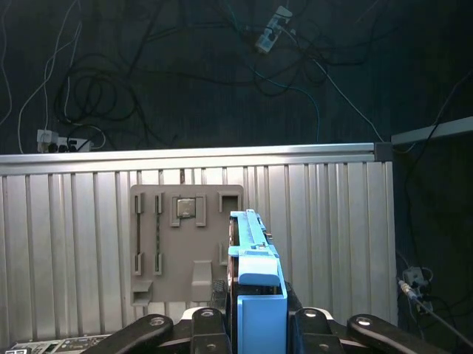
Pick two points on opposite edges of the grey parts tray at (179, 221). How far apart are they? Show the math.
Physical size ≈ 21.5 cm
Opposite edges: (186, 186), (186, 301)
Size in pixels = 301 - 186 = 115 px
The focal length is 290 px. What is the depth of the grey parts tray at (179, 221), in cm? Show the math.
Distance from the camera = focal length * physical size / size in pixels = 290 * 21.5 / 115 = 54.2 cm
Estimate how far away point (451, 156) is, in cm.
149.7
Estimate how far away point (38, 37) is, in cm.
134.1
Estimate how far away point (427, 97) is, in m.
1.484
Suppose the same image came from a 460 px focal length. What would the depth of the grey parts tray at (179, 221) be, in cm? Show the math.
Distance from the camera = focal length * physical size / size in pixels = 460 * 21.5 / 115 = 86.0 cm
